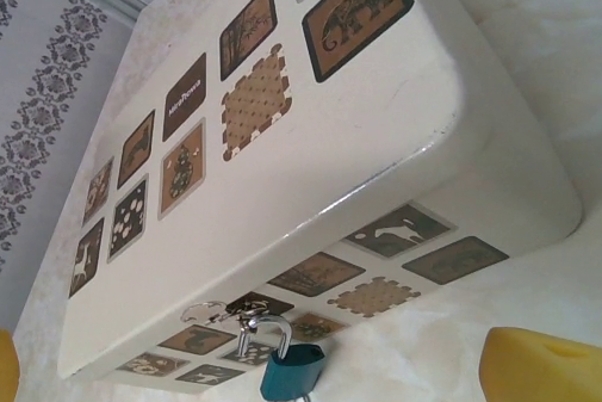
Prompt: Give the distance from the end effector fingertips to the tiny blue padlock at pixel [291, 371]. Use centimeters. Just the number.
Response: 12.2

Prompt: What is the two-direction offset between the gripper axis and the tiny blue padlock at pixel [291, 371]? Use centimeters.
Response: right 1.9, down 9.3

